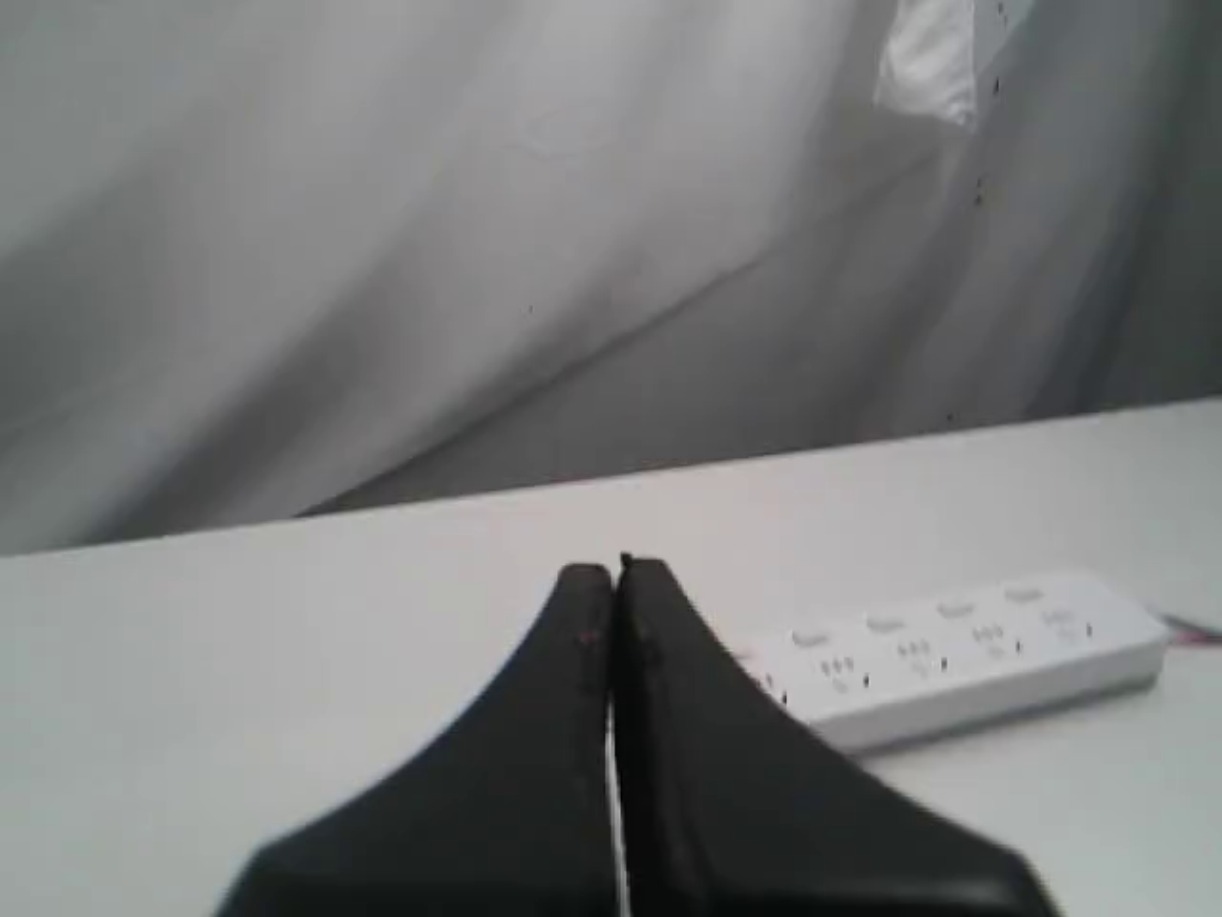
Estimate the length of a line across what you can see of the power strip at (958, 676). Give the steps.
Real size ≈ 6.8 cm
Endpoints: (942, 595), (968, 726)
Size in pixels = √((968 − 942)² + (726 − 595)²) = 134 px
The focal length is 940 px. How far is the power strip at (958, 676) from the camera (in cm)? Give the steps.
Distance from the camera = focal length × real size / size in pixels = 940 × 6.8 / 134 = 47.7 cm
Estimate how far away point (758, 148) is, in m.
0.850
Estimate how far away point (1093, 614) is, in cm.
46.9
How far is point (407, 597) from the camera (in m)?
0.552
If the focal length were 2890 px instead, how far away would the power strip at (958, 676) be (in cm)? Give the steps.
Distance from the camera = focal length × real size / size in pixels = 2890 × 6.8 / 134 = 146.7 cm
